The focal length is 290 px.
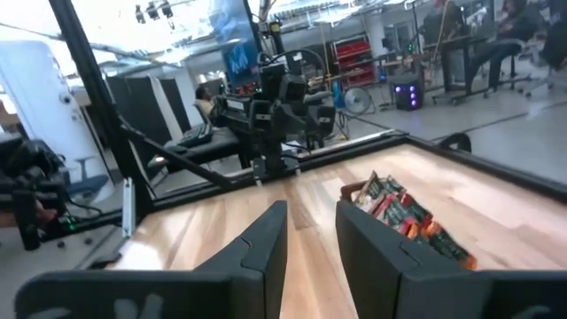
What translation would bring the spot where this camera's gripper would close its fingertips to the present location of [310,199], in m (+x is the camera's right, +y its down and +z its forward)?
(0.043, 0.060, 0.491)

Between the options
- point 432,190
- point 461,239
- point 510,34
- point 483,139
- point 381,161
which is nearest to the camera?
point 461,239

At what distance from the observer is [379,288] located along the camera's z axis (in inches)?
2.73

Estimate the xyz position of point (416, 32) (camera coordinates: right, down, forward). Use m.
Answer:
(1.885, -1.853, 4.084)

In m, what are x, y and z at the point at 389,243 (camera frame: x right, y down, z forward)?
(0.026, 0.020, 0.071)

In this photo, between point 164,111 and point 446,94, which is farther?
point 164,111

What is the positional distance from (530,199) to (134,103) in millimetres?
4254

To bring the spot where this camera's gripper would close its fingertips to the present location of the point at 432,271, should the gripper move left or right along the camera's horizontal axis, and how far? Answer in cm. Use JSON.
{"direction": "right", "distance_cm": 1.9}

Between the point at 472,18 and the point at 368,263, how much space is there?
480.3cm

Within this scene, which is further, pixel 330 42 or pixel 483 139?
pixel 330 42

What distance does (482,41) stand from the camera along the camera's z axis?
3756 mm

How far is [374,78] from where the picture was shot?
14.525 ft

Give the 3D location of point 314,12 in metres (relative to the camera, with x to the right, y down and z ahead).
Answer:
(0.431, -2.206, 4.240)

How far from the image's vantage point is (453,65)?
401.7cm

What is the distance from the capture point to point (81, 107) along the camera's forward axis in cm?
338.8

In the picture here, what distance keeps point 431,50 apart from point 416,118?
989 mm

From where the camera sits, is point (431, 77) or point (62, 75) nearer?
point (62, 75)

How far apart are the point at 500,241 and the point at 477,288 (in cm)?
40.0

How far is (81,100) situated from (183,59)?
1.534m

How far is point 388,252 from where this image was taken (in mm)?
67

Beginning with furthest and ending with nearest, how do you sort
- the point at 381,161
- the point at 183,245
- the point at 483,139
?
the point at 483,139, the point at 381,161, the point at 183,245

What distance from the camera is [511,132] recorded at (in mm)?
3029

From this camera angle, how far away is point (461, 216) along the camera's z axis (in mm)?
417

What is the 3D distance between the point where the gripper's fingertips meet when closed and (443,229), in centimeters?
23.7

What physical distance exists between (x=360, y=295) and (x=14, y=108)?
4006 millimetres

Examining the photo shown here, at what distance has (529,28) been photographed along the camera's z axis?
339.8 cm

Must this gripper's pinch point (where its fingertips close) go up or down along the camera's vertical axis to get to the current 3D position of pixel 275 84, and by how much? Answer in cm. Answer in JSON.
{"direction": "up", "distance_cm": 18.6}
